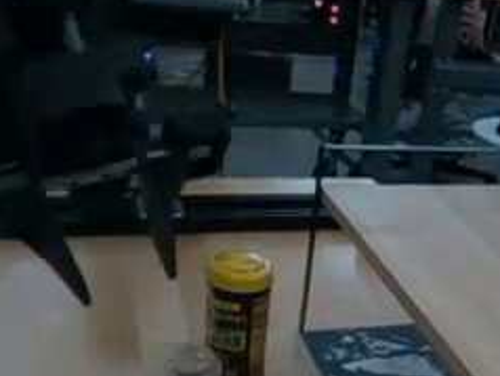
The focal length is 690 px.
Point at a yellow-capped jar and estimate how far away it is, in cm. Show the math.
Position in the image: (238, 318)
Opposite edges: (209, 322), (267, 322)
Size in the image = 267 - 209 = 58 px
Actual size ~ 4.4 cm
Distance from the camera = focal length * actual size / size in the image = 690 * 4.4 / 58 = 52.3 cm
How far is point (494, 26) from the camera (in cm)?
269.7
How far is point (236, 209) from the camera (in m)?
0.840
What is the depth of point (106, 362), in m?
0.559
